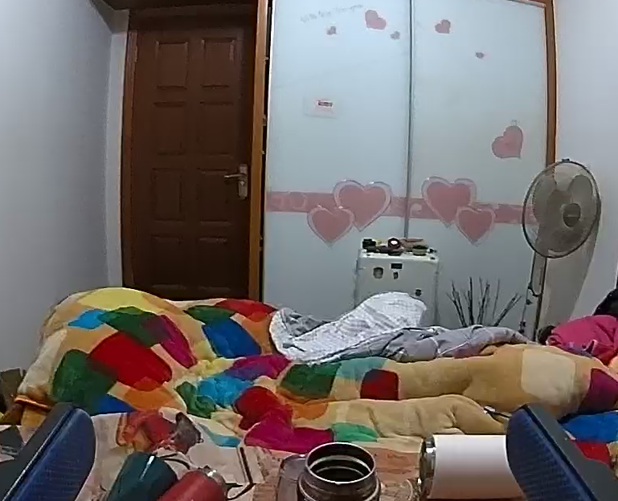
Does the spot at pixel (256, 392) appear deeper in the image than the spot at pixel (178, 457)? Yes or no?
yes

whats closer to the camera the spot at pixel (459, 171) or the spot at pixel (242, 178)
the spot at pixel (459, 171)

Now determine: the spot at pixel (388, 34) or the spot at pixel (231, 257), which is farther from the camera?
the spot at pixel (231, 257)

